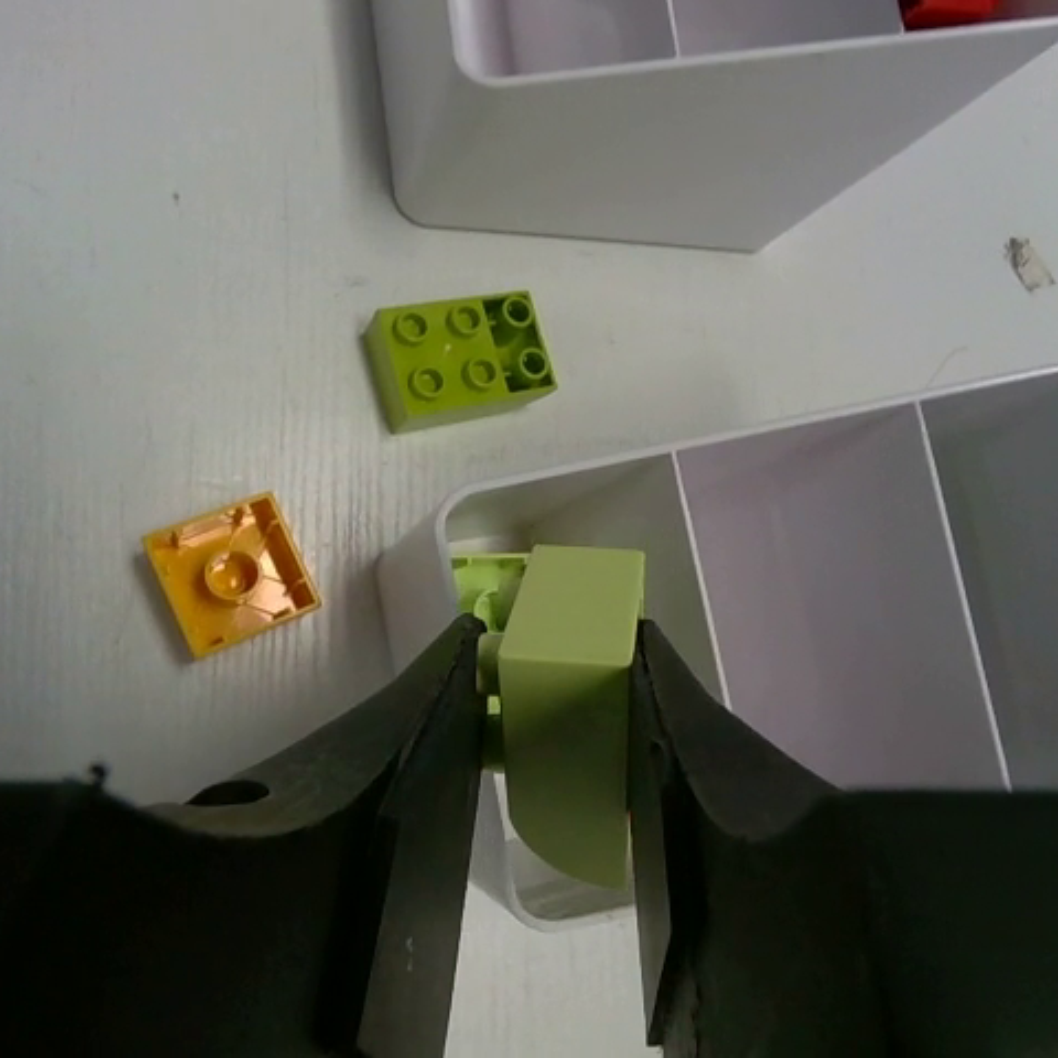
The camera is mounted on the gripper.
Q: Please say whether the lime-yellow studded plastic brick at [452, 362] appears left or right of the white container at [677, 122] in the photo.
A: Left.
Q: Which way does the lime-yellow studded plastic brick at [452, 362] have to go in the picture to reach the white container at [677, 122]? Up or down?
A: Up.
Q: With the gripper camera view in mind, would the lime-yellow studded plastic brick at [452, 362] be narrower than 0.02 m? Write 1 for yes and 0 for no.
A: 0
